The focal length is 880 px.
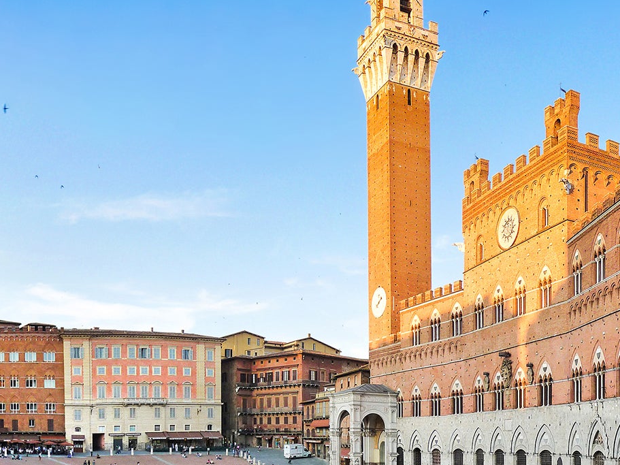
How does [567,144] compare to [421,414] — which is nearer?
[567,144]

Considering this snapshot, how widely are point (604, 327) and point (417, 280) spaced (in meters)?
29.4

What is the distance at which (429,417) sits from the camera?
193 ft

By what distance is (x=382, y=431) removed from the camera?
214 feet

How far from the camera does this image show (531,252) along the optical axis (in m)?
47.1

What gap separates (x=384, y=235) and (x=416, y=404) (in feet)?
43.2

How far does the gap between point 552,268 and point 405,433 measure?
885 inches

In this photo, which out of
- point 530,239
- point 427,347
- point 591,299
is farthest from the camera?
point 427,347

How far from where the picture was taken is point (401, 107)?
6813 cm

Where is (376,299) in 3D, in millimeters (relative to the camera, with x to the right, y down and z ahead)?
(5209, 5248, 68145)

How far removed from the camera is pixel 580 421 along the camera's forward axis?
1551 inches

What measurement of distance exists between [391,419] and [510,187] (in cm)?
2197

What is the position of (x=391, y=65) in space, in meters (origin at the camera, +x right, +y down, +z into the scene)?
(6.35, -12.92, 68.14)

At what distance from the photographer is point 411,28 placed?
69413 mm

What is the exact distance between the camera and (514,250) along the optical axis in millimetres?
49223

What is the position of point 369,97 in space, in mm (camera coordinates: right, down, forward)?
(4888, -10953, 71442)

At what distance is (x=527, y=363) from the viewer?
46.5 m

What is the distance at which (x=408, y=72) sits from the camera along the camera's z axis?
6885 centimetres

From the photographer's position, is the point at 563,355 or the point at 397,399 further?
the point at 397,399

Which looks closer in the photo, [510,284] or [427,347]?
[510,284]

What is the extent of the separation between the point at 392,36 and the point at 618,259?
36.2 meters

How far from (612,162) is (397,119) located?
24589 mm

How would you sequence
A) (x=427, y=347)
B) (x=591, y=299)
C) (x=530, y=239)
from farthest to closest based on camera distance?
(x=427, y=347) → (x=530, y=239) → (x=591, y=299)
